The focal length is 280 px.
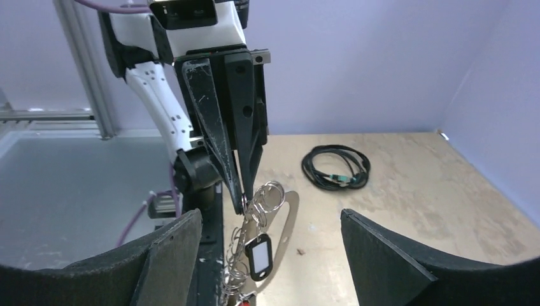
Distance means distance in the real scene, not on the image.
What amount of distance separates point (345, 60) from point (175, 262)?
74.6 centimetres

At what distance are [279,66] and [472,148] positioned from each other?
0.624 m

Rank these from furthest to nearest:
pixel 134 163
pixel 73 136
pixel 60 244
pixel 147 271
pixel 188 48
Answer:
pixel 73 136 > pixel 134 163 > pixel 60 244 > pixel 188 48 > pixel 147 271

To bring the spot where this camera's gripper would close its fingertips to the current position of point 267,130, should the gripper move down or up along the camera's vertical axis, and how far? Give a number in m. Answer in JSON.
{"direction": "up", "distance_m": 0.053}

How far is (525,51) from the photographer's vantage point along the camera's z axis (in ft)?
2.193

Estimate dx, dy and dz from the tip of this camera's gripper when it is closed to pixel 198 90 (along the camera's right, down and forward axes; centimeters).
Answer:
(-5.7, -7.7, 6.4)

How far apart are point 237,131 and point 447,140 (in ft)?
2.902

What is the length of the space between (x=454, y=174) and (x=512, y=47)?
13.78 inches

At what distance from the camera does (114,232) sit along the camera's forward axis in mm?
519

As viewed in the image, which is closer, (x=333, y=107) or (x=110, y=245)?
(x=110, y=245)

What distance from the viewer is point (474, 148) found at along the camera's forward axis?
810 millimetres

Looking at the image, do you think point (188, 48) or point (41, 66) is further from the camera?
point (41, 66)

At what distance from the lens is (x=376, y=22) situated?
2.280 feet

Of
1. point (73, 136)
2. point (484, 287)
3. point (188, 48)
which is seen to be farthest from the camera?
point (73, 136)

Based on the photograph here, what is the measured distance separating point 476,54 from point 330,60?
0.444 m

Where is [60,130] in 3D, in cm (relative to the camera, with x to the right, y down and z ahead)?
(-58.4, -7.2, 74.3)

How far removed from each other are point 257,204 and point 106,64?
0.625m

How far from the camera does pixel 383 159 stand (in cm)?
77.6

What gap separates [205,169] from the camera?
1.582 feet

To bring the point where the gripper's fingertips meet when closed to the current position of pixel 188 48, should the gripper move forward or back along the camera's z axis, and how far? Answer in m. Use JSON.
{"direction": "forward", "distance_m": 0.059}

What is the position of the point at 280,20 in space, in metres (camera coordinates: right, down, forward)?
(0.013, -0.325, 0.655)

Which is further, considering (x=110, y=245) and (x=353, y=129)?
(x=353, y=129)

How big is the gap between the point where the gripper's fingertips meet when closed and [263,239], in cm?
9.1

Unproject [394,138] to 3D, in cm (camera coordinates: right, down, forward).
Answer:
(37.4, -5.7, 86.5)

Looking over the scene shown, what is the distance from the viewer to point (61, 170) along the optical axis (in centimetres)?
63.2

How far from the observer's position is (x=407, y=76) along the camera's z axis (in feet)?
2.643

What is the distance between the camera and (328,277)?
19.37 inches
